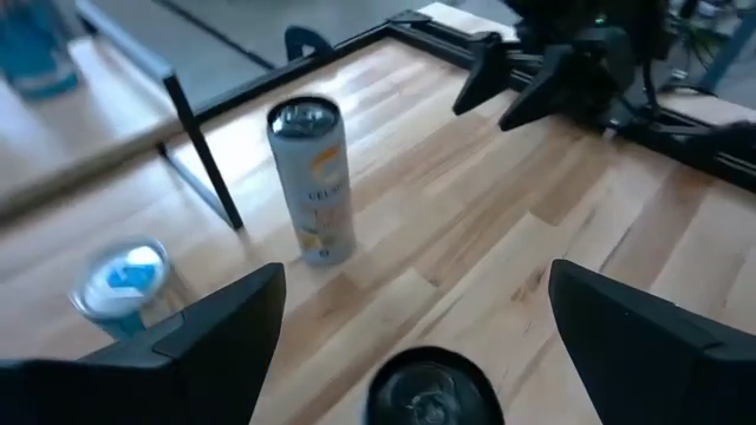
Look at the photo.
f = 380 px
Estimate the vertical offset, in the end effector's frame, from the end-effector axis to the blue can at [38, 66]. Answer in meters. 0.064 m up.
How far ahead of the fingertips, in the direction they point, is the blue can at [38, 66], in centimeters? About 22.2 cm.
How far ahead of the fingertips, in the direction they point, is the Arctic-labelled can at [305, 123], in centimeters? About 18.5 cm.
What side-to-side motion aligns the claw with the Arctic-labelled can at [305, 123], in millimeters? 65 mm to the left.
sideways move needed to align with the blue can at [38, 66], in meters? 0.279 m to the left.
